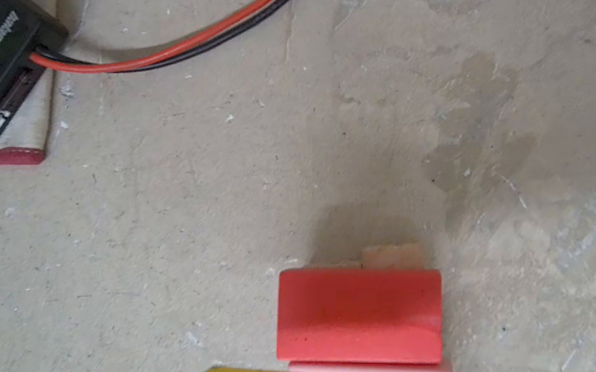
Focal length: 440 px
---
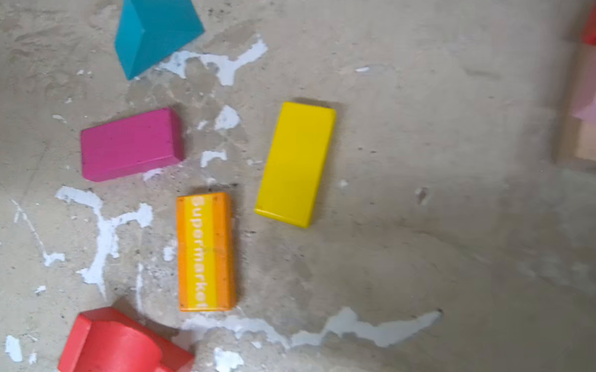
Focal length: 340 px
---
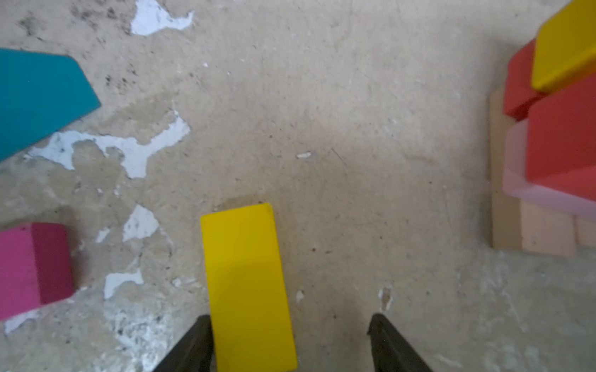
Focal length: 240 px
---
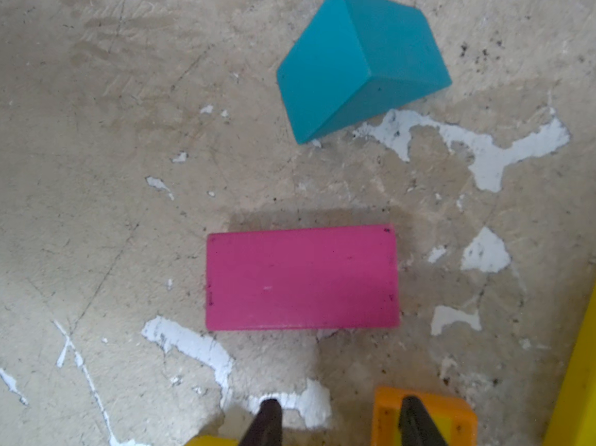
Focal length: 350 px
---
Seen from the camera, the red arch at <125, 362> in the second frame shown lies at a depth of 162 millimetres.
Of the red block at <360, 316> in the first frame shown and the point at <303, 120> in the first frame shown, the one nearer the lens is the red block at <360, 316> in the first frame shown.
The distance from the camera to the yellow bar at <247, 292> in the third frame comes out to 87 millimetres.
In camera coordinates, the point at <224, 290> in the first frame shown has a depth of 205 millimetres.
